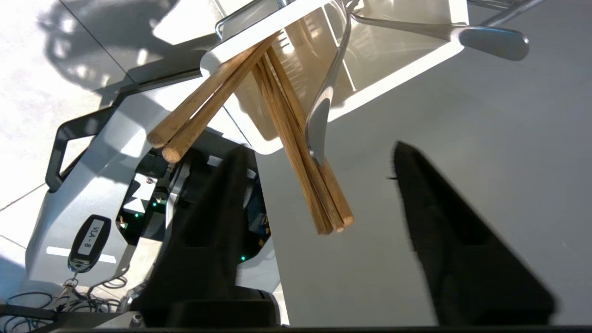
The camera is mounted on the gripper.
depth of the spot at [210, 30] 719 mm
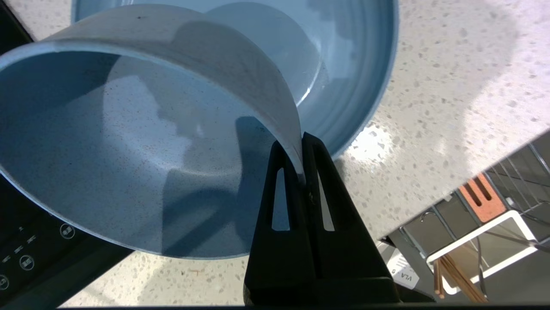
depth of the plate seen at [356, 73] 189 mm
